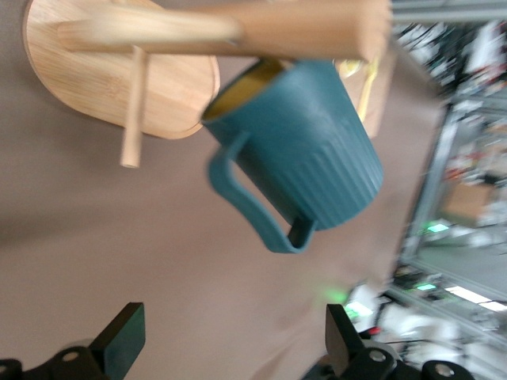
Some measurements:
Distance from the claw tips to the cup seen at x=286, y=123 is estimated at 10.2 cm.
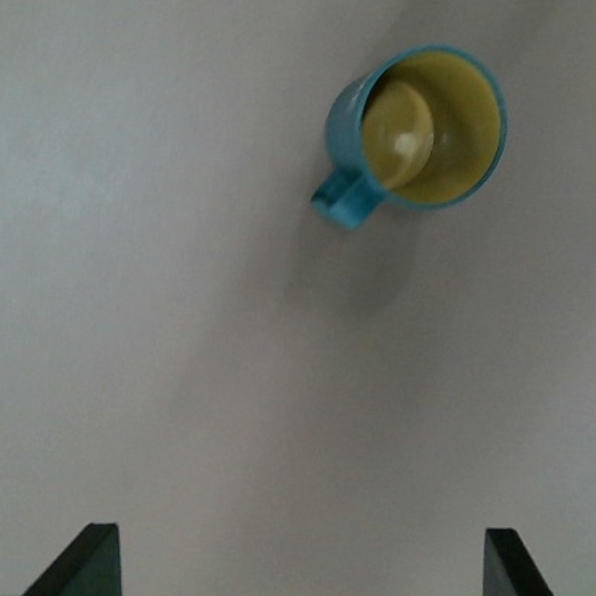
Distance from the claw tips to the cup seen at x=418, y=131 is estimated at 29.4 cm.
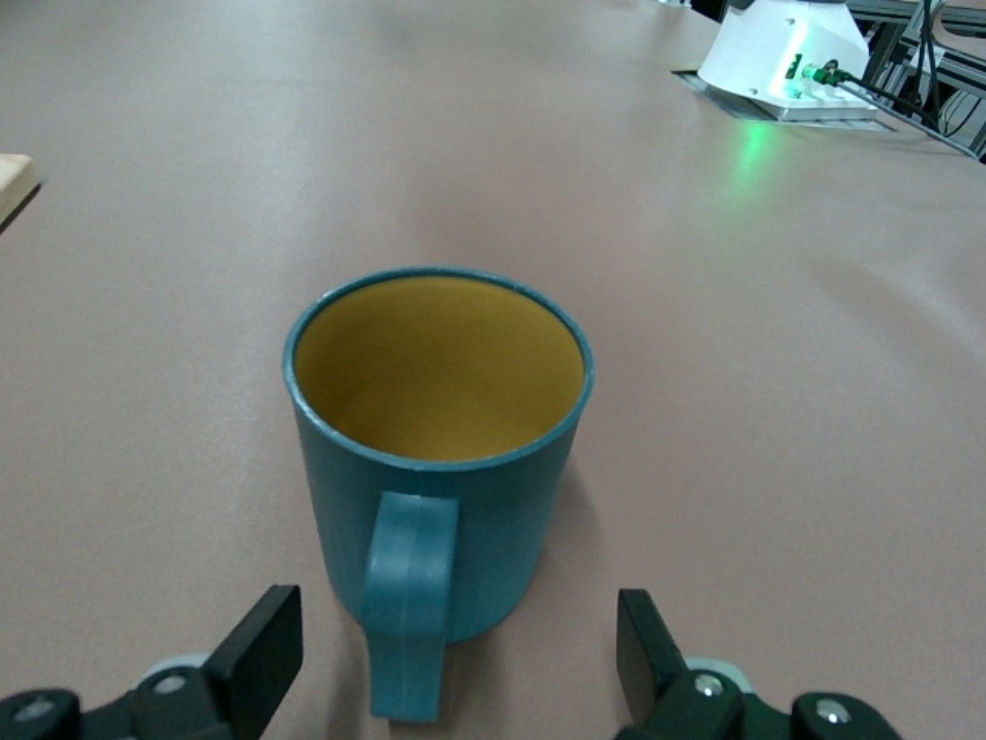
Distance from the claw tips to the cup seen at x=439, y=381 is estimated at 7.7 cm.
